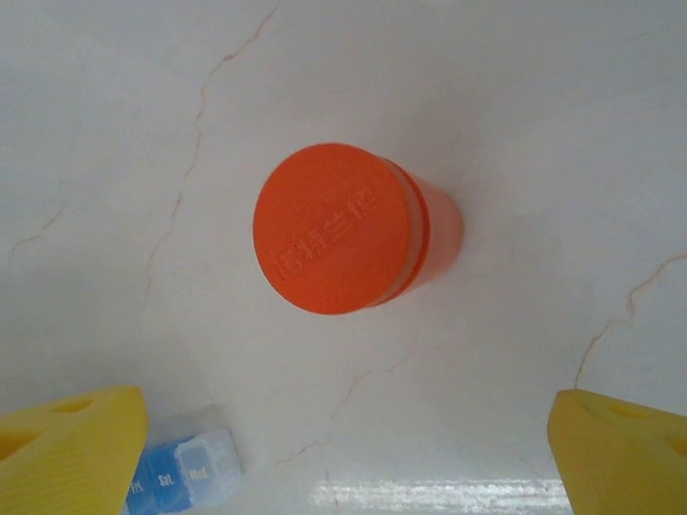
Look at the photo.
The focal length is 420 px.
If a robot cleared objects in order of distance from the camera, farthest first, would the upright orange bottle near x=338, y=231 be cleared before the strip near x=183, y=472?
1. no 2. yes
1
If y coordinates were measured upward from the bottom edge of the photo, which of the strip near x=183, y=472 or the upright orange bottle near x=338, y=231 would have the larger y?
1. the upright orange bottle 2. the strip
1
Comparing closeness to the camera, which of these claims is a mistake: the upright orange bottle near x=338, y=231 is nearer or the strip near x=183, y=472 is nearer?
1. the strip is nearer 2. the upright orange bottle is nearer
1
In the camera image, is it false that the strip near x=183, y=472 isn't on the upright orange bottle near x=338, y=231's right?
1. yes 2. no
2
With the gripper at the image centre, which of its sides is less likely to bump the strip near x=183, y=472, left or right?
1. right 2. left
1
